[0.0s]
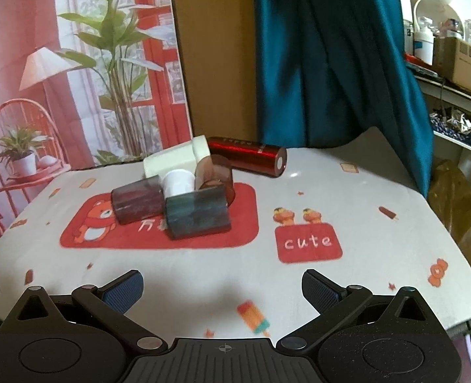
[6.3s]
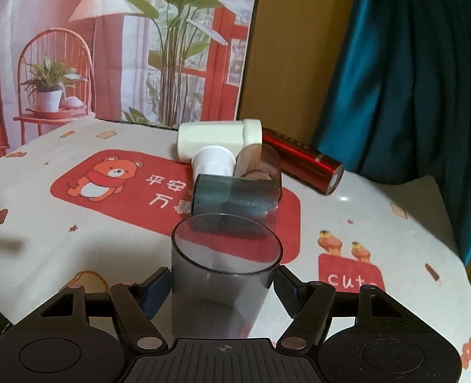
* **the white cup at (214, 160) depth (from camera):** 31.9 cm
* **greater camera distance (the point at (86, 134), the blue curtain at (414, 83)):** the point at (86, 134)
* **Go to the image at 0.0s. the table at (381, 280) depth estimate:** 26.1 cm
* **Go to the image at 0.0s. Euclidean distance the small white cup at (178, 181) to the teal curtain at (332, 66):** 37.8 cm
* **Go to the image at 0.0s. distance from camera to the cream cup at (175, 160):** 45.3 cm
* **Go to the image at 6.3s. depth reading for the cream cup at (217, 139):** 37.2 cm
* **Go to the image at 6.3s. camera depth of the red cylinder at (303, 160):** 39.7 cm
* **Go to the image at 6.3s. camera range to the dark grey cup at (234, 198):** 25.4 cm
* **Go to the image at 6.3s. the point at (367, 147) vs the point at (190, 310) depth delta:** 36.4 cm
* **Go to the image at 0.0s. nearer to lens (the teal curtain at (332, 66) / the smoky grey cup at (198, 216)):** the smoky grey cup
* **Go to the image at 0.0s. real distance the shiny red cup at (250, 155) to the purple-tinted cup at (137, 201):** 23.1 cm
